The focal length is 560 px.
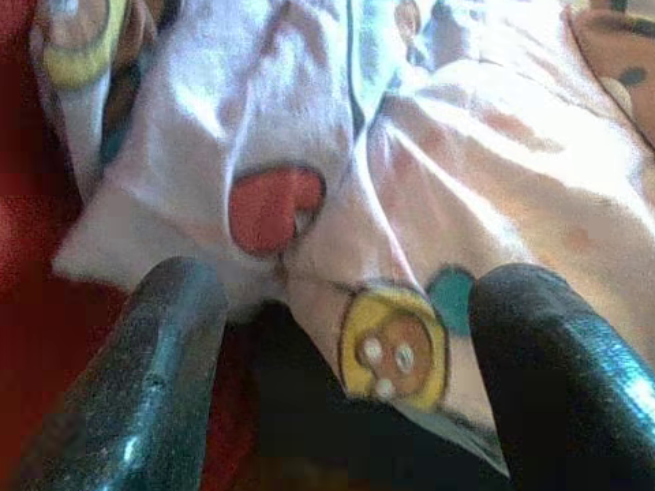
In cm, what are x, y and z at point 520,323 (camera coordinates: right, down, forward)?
(2.9, 1.2, 8.4)

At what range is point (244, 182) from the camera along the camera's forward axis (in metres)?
0.272

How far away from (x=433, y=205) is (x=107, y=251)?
0.170 m

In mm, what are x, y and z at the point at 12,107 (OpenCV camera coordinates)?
(-135, -60, 230)

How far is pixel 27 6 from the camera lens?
22.1cm

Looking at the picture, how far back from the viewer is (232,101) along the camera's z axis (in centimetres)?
26.7

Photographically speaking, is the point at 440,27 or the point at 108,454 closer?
the point at 108,454

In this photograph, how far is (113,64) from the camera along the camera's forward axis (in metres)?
0.250

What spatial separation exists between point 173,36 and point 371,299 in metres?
0.166

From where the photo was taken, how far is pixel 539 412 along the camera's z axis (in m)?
0.076

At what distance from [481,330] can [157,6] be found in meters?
0.244

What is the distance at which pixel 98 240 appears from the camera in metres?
0.254

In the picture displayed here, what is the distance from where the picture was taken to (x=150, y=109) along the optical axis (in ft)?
0.826

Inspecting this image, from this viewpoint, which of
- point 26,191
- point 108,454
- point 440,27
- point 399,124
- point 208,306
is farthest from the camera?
point 440,27

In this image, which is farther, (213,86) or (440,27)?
(440,27)

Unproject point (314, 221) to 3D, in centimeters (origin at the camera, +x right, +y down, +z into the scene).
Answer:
(-0.8, -1.3, 31.1)

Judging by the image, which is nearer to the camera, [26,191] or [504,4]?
[26,191]

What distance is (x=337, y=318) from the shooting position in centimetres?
29.8

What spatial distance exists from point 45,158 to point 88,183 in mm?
22

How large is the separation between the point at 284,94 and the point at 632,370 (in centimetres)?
23.7

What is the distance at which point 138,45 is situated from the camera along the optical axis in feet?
0.859

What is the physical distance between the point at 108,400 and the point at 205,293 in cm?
3.1

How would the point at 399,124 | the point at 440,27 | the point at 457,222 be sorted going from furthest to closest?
1. the point at 440,27
2. the point at 399,124
3. the point at 457,222
